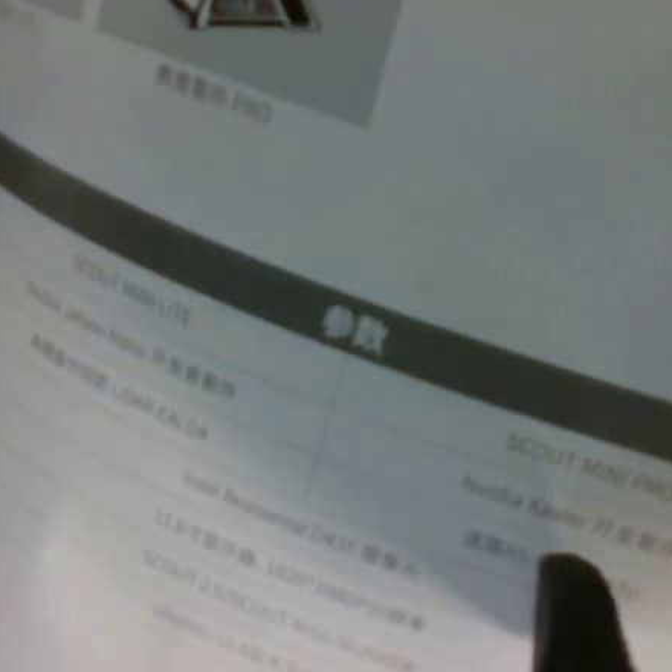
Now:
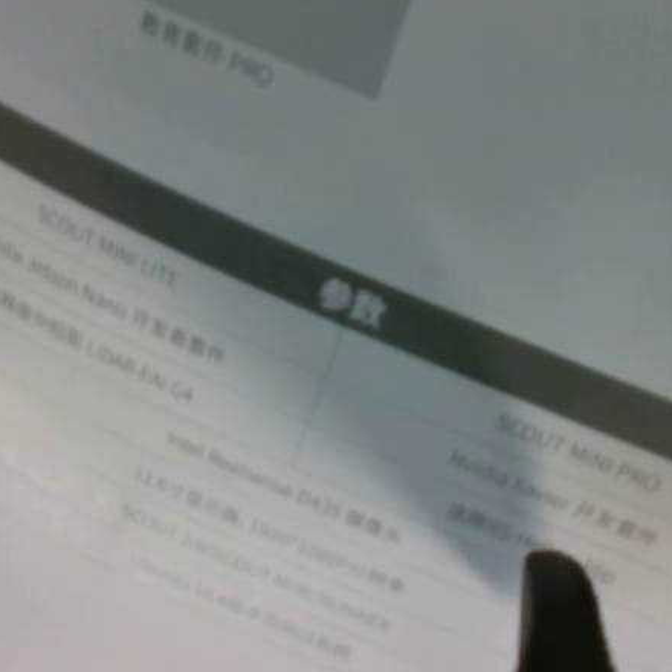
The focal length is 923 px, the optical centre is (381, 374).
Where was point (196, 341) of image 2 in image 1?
[208, 377]
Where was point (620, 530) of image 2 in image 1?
[641, 545]
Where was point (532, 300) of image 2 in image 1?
[522, 297]
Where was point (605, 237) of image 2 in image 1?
[589, 224]
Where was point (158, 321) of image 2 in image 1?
[174, 360]
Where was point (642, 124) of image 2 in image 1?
[612, 104]
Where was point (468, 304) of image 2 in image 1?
[459, 309]
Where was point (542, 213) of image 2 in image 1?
[524, 206]
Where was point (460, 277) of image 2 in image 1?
[449, 281]
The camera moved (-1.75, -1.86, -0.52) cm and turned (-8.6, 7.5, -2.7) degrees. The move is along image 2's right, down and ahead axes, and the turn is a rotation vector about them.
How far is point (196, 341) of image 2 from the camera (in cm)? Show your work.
In image 1: (208, 377)
Lens distortion: small
Corrected for the turn = (208, 377) rotated by (8.6, -7.5, 2.7) degrees = (79, 223)
Shift in y = 223 - 341 = -118 px
Pixels from centre = 223 - 374 = -151 px
Depth = (focal length * move down - pixels from centre * move ahead) / shift = (923 * (-1.86) - (-151) * (-0.52)) / (-118) = (-1716.78 - 78.52) / (-118) = -1795.3 / (-118) = 15.2 cm
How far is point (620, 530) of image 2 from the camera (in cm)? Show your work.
In image 1: (641, 545)
Lens distortion: small
Corrected for the turn = (641, 545) rotated by (8.6, -7.5, 2.7) degrees = (506, 410)
Shift in y = 410 - 530 = -120 px
Pixels from centre = 410 - 374 = 36 px
Depth = (focal length * move down - pixels from centre * move ahead) / shift = (923 * (-1.86) - 36 * (-0.52)) / (-120) = (-1716.78 - (-18.72)) / (-120) = -1698.06 / (-120) = 14.2 cm
